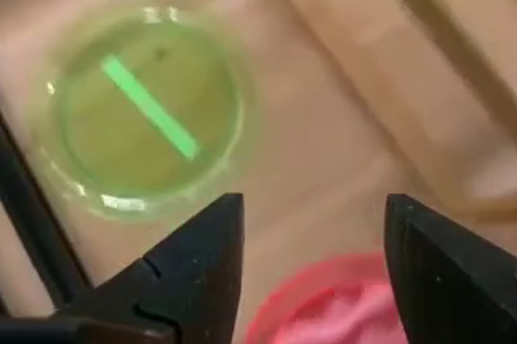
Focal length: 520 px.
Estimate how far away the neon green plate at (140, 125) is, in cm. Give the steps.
Actual span ~ 15.6 cm
Edge pixels: (143, 5), (143, 220)
Apparent span = 220 - 5 = 215 px
Depth = focal length * actual span / apparent span = 520 * 15.6 / 215 = 37.7 cm
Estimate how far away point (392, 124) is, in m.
0.36
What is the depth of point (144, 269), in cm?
7.0
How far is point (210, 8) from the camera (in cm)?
38.3
